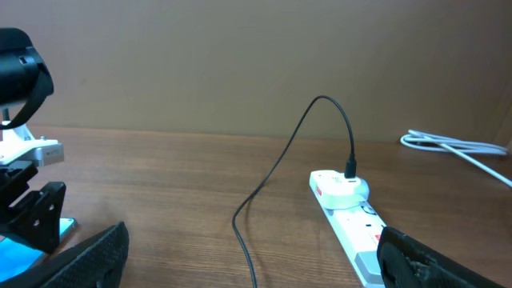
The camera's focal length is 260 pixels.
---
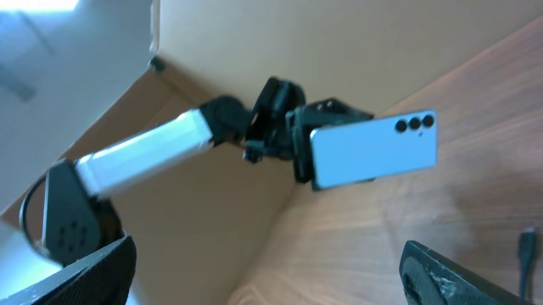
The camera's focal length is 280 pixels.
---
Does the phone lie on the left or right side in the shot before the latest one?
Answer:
Left
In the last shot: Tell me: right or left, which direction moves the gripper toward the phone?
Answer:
Right
